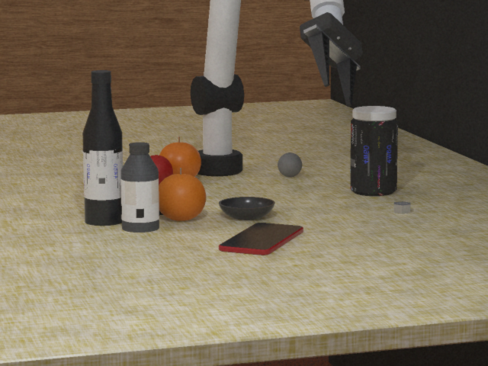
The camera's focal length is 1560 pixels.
Which sits closer to the camera, the ball seen at x=290, y=165 or the point at x=99, y=95, in this frame?
Answer:
the point at x=99, y=95
Which sits closer to the camera, the phone seen at x=261, y=239 or the point at x=214, y=139, in this frame?
Answer:
the phone seen at x=261, y=239
Check: the nut seen at x=402, y=207 nearer than 3 m to camera?
Answer:
yes
depth of the jar seen at x=374, y=151
Answer:
approx. 2.5 m
How do the point at x=145, y=260 and the point at x=200, y=33 compare, which is closer to the camera?
Answer:
the point at x=145, y=260
How far is the phone seen at x=261, y=239 from the nut seen at x=402, y=207?
Answer:
approx. 0.3 m
Tell me the distance from the viewpoint to the point at x=407, y=149.
Answer:
approx. 3.0 m
Not the pixel distance, the real one: how far is the jar seen at x=374, y=151 from the ball seen at x=290, y=165?
Answer:
approx. 0.2 m
